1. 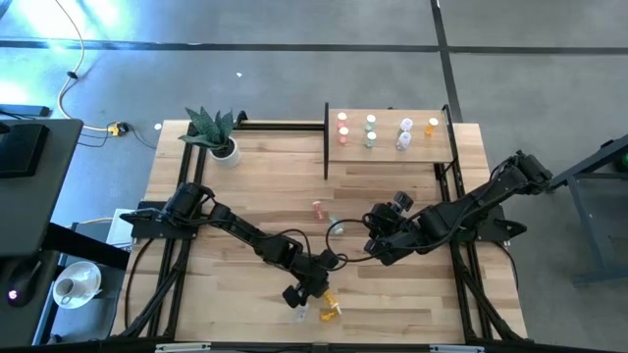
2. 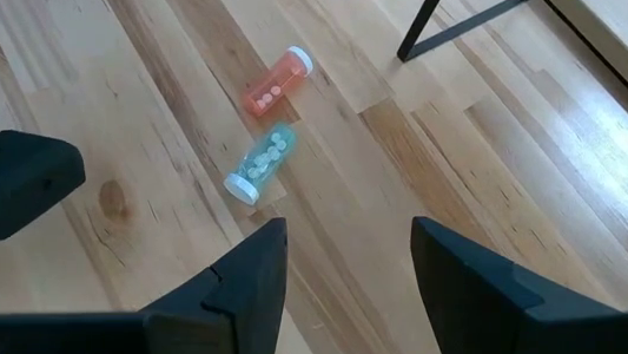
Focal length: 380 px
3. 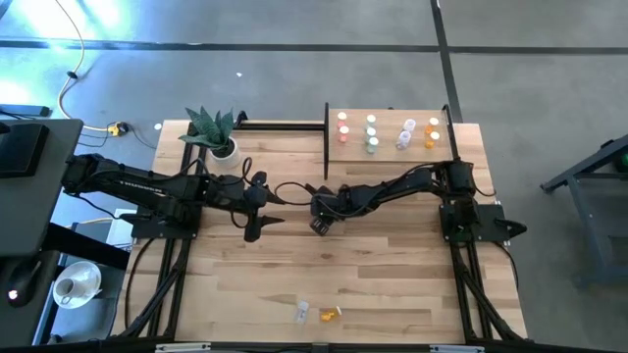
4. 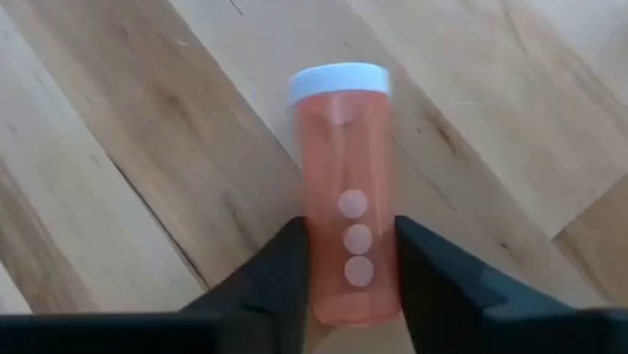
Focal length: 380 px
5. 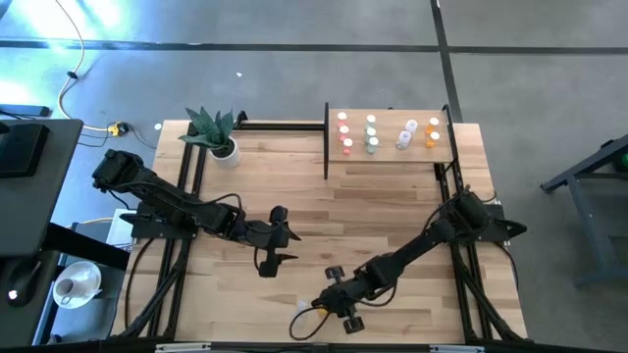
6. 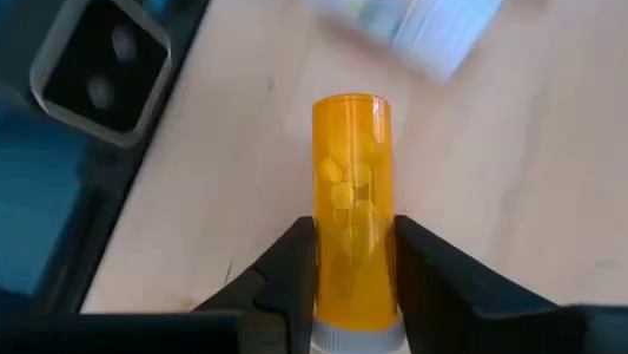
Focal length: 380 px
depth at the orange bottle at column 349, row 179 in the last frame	9.5 cm
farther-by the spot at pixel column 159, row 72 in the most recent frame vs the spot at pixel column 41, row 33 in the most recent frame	3.5 cm
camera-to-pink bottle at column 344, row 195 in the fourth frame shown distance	9.2 cm
